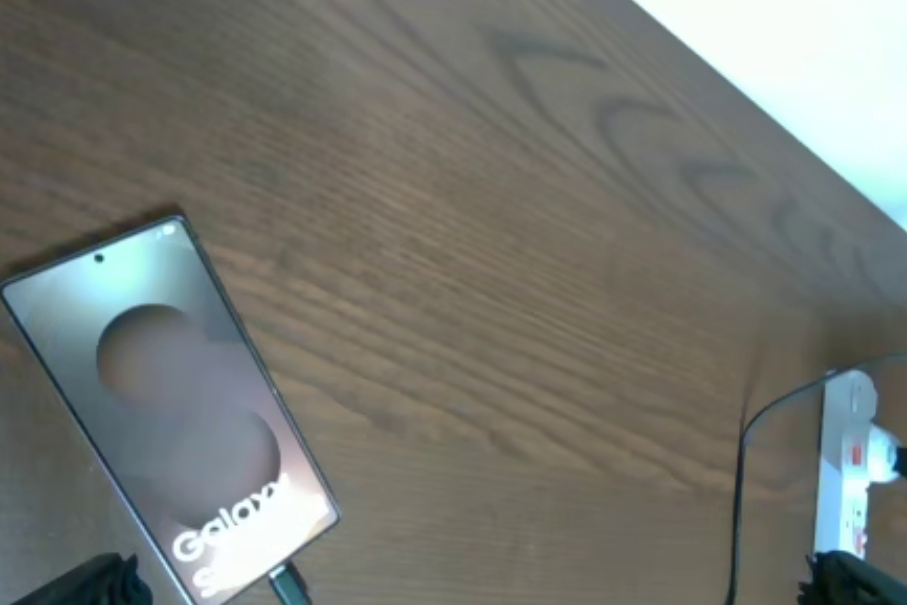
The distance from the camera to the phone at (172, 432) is 29.2 cm.
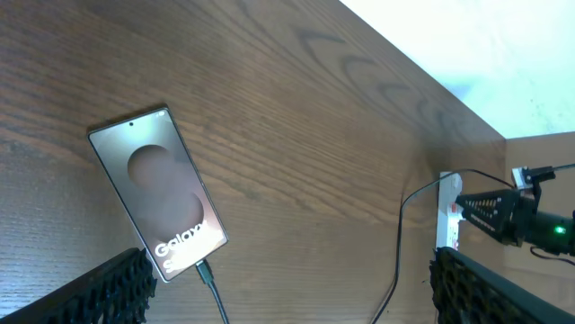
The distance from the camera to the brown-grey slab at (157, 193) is 29.2 cm.
